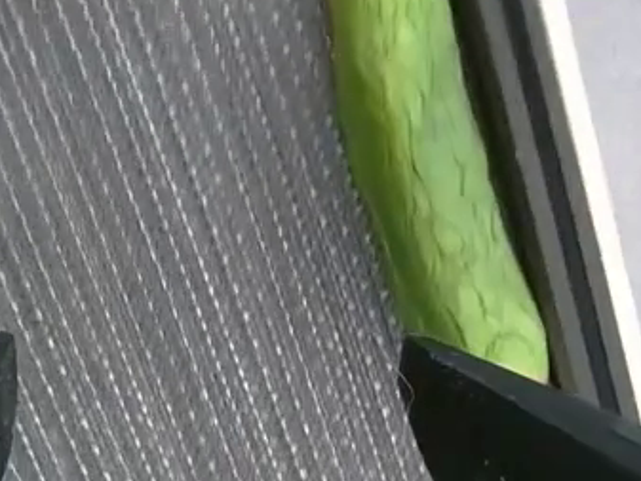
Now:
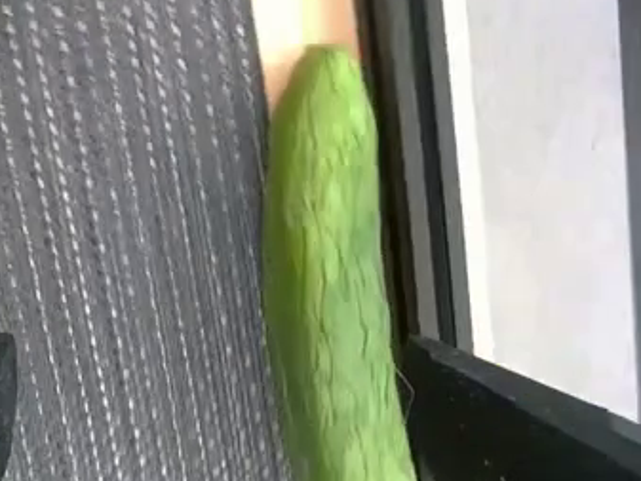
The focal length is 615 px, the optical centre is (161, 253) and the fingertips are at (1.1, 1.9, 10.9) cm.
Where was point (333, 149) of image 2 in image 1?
out of view
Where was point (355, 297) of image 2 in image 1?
[445, 135]
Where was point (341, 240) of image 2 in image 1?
[420, 77]
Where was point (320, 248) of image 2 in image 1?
[399, 90]
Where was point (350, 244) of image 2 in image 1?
[431, 80]
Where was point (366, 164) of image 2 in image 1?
out of view
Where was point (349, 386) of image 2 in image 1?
[452, 225]
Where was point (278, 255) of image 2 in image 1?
[357, 113]
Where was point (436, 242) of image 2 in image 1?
[524, 70]
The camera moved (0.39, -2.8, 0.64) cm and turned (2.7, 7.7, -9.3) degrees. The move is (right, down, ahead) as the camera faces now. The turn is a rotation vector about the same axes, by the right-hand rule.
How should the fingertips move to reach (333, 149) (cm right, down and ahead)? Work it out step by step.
Match in image 1: out of view, so can't triangulate
Depth ≈ 18.5 cm
Right of the camera = (x − centre x) × depth ÷ focal length = (333 − 161) × 18.5 ÷ 615 = 5.2 cm
Down from the camera = (y − centre y) × depth ÷ focal length = (149 − 253) × 18.5 ÷ 615 = -3.1 cm
From the fingertips = (right, down, depth) − fingertips = (5.2, -3.1, 18.5) − (1.1, 1.9, 10.9) = (4.1, -5.0, 7.6) cm
Would the fingertips close on that exact spot? no
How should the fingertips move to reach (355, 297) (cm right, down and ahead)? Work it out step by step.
Match in image 1: (445, 135)
Lens distortion: small
Corrected for the turn = (445, 135) rotated by (-2.7, -7.7, 9.3) degrees = (361, 208)
Shift in y = 208 − 297 = -89 px
Pixels from centre = 208 − 253 = -45 px
Depth = (focal length × move down − pixels from centre × move ahead) ÷ shift = (615 × (-2.8) − (-45) × 0.64) ÷ (-89) = (-1722 − (-28.8)) ÷ (-89) = -1693.2 ÷ (-89) = 19.0 cm
Right of the camera = (x − centre x) × depth ÷ focal length = (355 − 161) × 19.0 ÷ 615 = 6.0 cm
Down from the camera = (y − centre y) × depth ÷ focal length = (297 − 253) × 19.0 ÷ 615 = 1.4 cm
From the fingertips = (right, down, depth) − fingertips = (6.0, 1.4, 19.0) − (1.1, 1.9, 10.9) = (4.9, -0.5, 8.1) cm
Would the fingertips close on that exact spot? no
